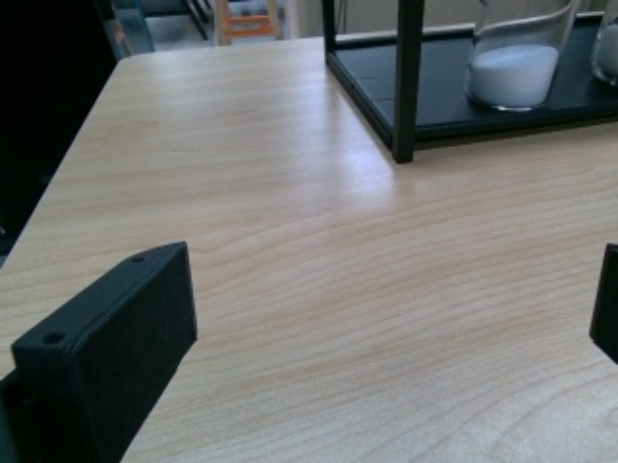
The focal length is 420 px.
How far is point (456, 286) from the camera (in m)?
0.175
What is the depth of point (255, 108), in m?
0.321
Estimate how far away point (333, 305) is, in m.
0.169
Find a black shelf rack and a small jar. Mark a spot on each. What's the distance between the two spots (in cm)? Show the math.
Black shelf rack: pixel (400, 72), depth ~ 21.8 cm
Small jar: pixel (522, 29), depth ~ 25.2 cm
Difference across the image ~ 8.7 cm
Depth difference = 25.2 - 21.8 = 3.4 cm
Distance = sqrt(difference across the image**2 + depth difference**2) = sqrt(8.7**2 + 3.4**2) = 9.3 cm
